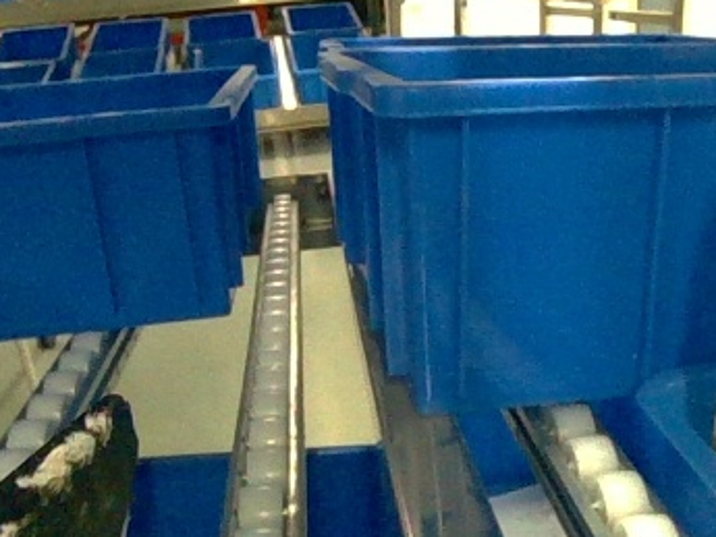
**closer to camera: pixel (696,171) or pixel (167,183)? Return JSON.**
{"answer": "pixel (696,171)"}

**Estimate the distance between the camera and pixel (54,301). Measure in cm. No need to be exact. Return JSON.**
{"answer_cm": 66}

**How far is pixel (627,401) from where the picture was taken in cm? No need to be exact. Return JSON.**
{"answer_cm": 44}

**From this vantage point, how far off is pixel (202,154) in cm? No need to be exact. Return JSON.**
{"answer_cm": 63}

**How far are pixel (54,301) and pixel (202,154) from each other in cm? No need to be exact. Return JSON.**
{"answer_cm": 16}

